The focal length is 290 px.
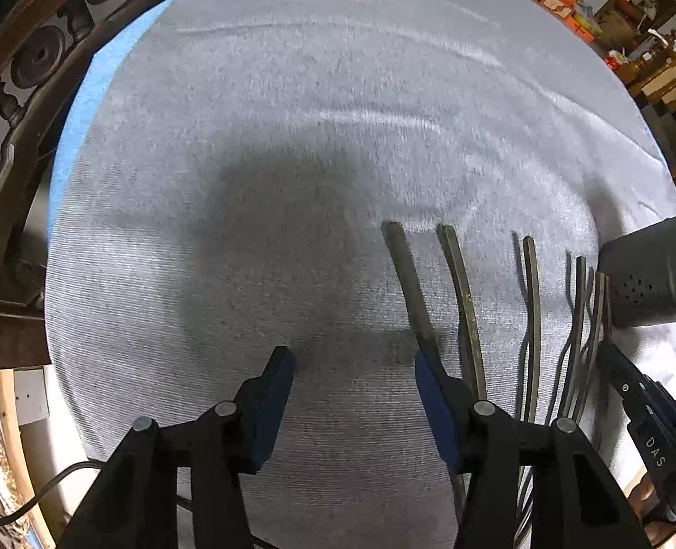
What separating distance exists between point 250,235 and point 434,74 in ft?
0.608

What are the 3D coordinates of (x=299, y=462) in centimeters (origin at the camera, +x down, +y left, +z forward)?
(9.6, 2.1, 12.5)

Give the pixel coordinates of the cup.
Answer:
(659,276)

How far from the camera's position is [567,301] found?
0.160 metres

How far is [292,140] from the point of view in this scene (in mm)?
154

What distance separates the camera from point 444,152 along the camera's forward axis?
16.4 cm

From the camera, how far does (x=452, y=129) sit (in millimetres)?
169

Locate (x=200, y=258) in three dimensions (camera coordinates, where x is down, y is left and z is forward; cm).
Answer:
(-0.8, 7.0, 13.6)

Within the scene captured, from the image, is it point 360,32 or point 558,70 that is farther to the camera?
point 558,70

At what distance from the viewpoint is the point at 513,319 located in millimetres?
153

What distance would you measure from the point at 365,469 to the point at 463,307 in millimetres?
103

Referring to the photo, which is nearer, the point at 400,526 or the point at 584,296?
the point at 400,526

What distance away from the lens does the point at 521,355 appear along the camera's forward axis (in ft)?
0.492

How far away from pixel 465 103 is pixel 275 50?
149 millimetres

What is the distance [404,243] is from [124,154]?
0.186 metres

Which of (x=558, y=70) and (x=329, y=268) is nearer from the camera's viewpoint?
(x=329, y=268)

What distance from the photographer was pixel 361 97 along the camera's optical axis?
0.165 metres

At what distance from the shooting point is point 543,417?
143 mm
